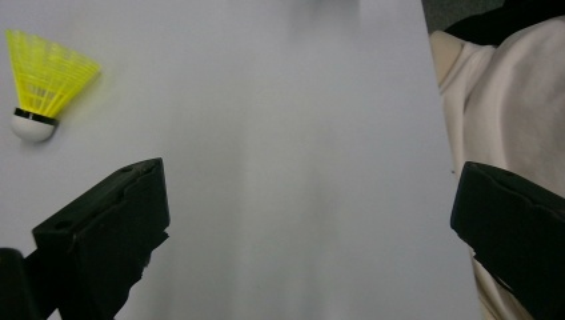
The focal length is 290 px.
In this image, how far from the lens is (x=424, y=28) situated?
0.869 ft

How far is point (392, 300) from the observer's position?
19.0cm

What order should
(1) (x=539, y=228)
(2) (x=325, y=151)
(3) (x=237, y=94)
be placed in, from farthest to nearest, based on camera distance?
(3) (x=237, y=94)
(2) (x=325, y=151)
(1) (x=539, y=228)

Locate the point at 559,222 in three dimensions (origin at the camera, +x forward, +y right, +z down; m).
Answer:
(0.059, 0.057, 0.013)

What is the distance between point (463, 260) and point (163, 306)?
0.677 feet

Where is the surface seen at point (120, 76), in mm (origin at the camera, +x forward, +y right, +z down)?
(261, -146, -75)

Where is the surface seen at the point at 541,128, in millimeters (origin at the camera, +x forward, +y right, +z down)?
(227, 206, -24)

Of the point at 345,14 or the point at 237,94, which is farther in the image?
the point at 345,14

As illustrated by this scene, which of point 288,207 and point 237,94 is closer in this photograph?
point 288,207

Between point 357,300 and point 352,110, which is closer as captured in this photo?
point 357,300

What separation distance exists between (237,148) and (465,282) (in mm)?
187

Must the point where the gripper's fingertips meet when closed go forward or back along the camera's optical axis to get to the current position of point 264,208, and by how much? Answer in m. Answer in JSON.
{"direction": "forward", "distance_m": 0.102}

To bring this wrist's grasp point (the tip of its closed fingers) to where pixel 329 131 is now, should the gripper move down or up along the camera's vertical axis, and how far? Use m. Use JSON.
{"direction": "up", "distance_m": 0.030}

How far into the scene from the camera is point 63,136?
24.2 centimetres

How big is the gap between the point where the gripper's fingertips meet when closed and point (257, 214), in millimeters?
109

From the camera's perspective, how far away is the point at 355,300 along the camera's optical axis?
191 mm

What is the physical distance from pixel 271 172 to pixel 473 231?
15.6cm

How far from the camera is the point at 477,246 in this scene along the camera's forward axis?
0.080m

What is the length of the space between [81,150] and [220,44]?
150 millimetres

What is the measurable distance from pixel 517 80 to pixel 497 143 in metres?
0.063

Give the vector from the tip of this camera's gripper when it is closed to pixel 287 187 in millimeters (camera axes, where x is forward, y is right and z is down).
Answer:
(107, -6, 14)

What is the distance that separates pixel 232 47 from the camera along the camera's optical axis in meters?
0.268

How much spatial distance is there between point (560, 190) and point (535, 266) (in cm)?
20.5

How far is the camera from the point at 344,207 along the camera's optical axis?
213 mm

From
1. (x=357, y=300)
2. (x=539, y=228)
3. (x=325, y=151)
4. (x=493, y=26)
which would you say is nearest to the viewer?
(x=539, y=228)

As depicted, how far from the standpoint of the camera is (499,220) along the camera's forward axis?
0.240 ft

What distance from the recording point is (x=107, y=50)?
272mm
